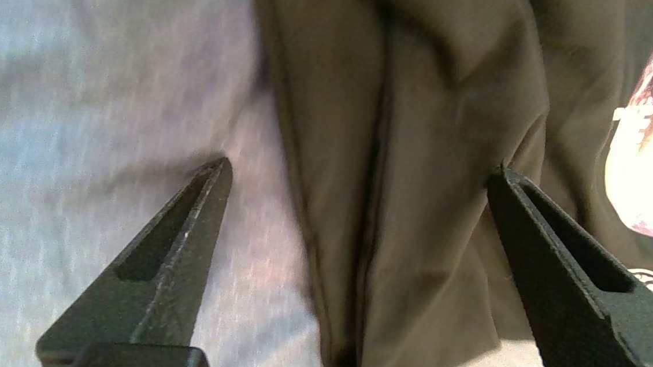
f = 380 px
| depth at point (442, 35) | 11.7 cm |
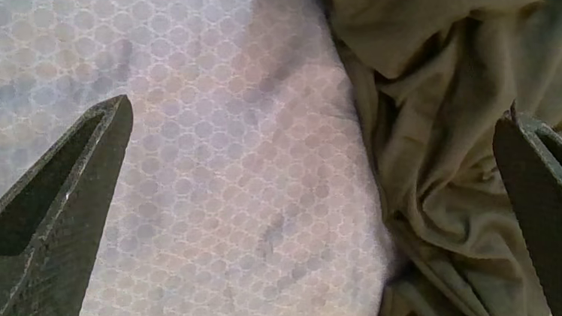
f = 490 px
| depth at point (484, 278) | 26.4 cm |
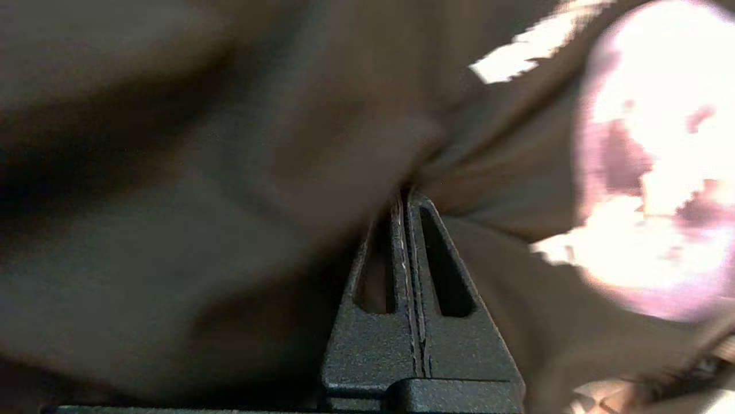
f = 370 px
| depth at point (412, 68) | 13.6 cm |
